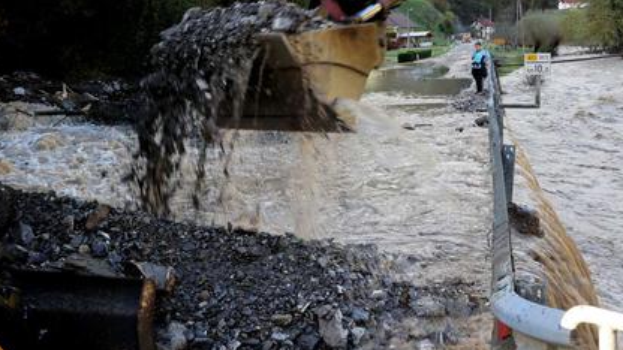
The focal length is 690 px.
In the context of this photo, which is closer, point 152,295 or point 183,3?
point 152,295

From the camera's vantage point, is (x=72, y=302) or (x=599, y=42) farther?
(x=599, y=42)

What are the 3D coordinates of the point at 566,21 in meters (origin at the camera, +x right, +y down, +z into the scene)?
(18.95, -11.38, 51.09)

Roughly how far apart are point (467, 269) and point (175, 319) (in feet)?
8.09

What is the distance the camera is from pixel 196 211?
20.8ft

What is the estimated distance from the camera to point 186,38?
4910 millimetres

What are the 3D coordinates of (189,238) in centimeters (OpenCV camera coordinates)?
(-91, 47, 519)

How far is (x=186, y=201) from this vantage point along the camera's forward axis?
24.2ft

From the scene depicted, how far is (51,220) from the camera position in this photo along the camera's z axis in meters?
5.15

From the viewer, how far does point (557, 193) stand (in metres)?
11.4

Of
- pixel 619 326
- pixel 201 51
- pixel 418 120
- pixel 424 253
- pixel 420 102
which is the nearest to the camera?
pixel 619 326

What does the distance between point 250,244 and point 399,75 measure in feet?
107

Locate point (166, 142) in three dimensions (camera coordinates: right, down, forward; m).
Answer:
(-1.00, -0.22, 4.84)

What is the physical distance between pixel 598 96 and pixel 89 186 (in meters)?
21.2

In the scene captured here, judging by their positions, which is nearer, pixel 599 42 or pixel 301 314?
pixel 301 314

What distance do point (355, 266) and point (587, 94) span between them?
75.5ft

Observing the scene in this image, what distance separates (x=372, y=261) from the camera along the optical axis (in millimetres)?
5391

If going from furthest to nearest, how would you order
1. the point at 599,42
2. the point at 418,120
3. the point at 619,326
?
the point at 599,42 > the point at 418,120 > the point at 619,326

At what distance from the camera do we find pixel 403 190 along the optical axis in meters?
8.76

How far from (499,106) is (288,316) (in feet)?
11.2

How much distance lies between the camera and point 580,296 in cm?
574

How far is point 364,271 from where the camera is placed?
512cm

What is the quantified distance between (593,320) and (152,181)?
3776 millimetres
